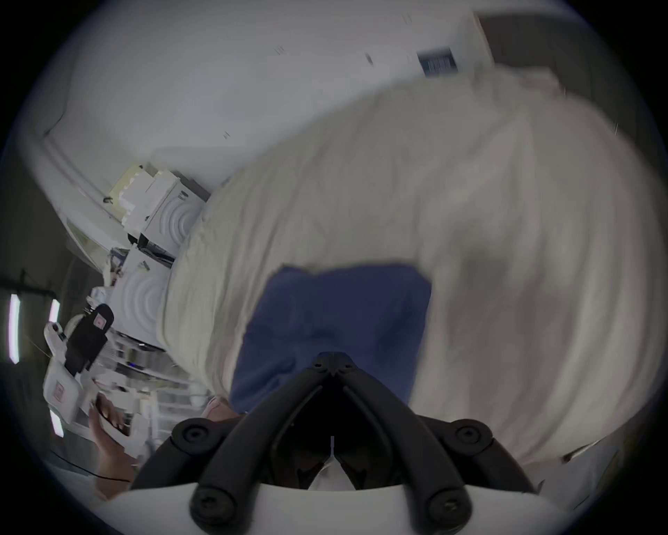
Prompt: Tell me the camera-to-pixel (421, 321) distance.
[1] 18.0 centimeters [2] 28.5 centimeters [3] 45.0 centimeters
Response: [1] 18.0 centimeters

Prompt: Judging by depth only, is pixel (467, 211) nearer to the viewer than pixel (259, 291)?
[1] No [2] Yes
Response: [2] Yes

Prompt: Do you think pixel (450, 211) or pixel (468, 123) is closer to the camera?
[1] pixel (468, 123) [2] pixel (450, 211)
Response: [2] pixel (450, 211)

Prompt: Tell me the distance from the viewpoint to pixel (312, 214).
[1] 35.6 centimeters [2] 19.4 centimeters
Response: [1] 35.6 centimeters

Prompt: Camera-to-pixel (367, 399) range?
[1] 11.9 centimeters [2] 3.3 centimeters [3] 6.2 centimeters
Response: [3] 6.2 centimeters

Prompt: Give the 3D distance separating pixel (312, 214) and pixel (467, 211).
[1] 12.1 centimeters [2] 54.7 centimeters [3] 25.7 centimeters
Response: [3] 25.7 centimeters

